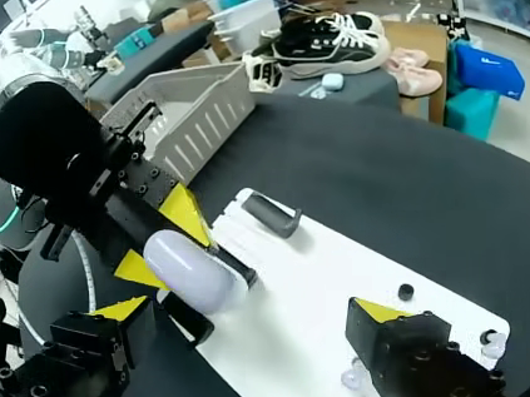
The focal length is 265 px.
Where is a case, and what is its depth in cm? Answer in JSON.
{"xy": [190, 272], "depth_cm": 10.8}
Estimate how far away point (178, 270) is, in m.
0.109
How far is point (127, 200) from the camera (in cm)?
14.7
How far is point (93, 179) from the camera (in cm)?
15.9
